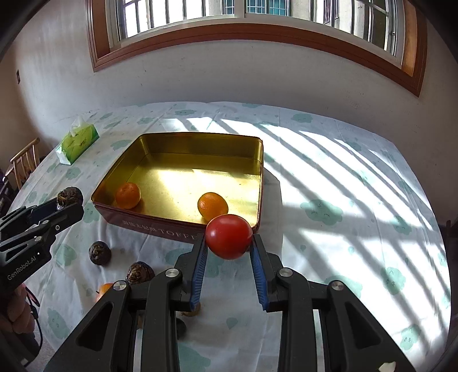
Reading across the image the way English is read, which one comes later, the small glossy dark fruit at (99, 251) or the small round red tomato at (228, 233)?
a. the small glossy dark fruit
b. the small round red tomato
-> b.
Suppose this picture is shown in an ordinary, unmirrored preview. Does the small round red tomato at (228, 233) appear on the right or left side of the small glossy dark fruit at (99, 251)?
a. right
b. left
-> a.
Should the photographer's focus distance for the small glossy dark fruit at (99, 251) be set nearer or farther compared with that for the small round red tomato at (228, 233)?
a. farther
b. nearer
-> a.
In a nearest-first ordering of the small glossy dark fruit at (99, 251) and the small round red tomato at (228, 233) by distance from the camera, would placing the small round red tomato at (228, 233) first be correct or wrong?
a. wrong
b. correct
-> b.
